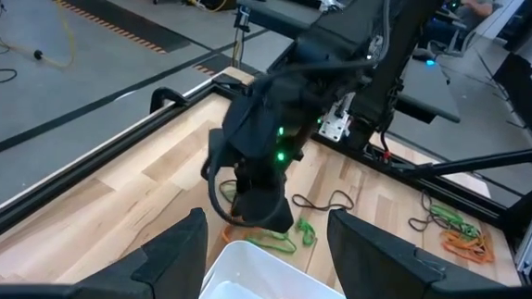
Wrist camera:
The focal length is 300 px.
From fingertips to the white basket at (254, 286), what's the distance? Reply in plain English.
Answer:
Around 30.2 cm, I'd say.
